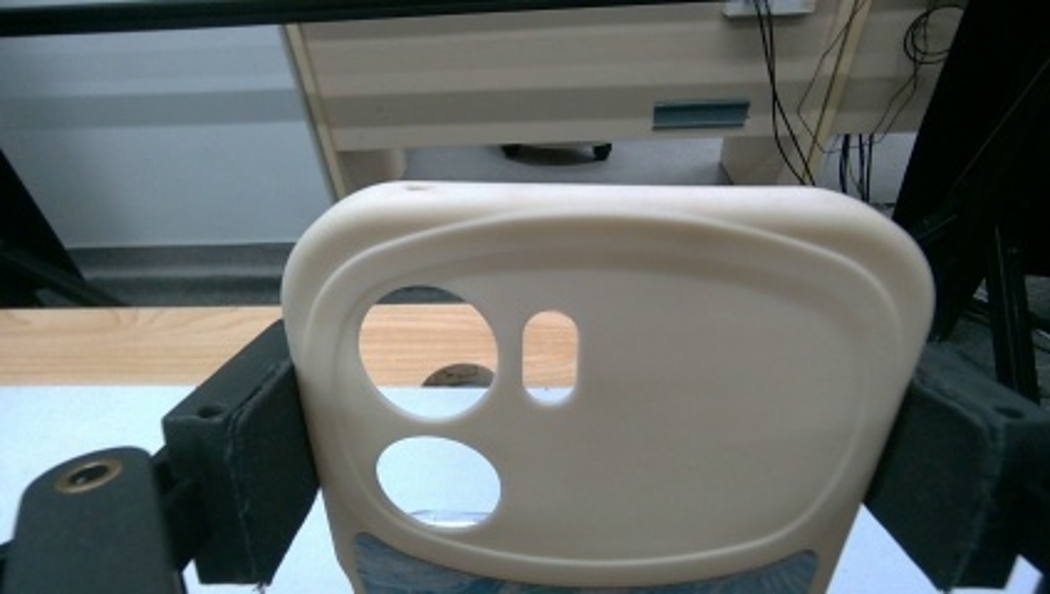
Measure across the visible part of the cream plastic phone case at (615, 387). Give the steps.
Physical span ≈ 8.1 cm
Opposite edges: (303, 387), (905, 387)
Span in pixels = 905 − 303 = 602 px
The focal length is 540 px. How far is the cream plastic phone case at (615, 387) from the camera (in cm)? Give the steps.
Distance = focal length × physical span ÷ span in pixels = 540 × 8.1 ÷ 602 = 7.3 cm
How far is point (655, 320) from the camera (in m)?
0.068
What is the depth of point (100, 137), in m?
1.308
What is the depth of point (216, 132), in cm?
129.0
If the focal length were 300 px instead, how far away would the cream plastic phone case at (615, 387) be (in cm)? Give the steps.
Distance = focal length × physical span ÷ span in pixels = 300 × 8.1 ÷ 602 = 4.0 cm
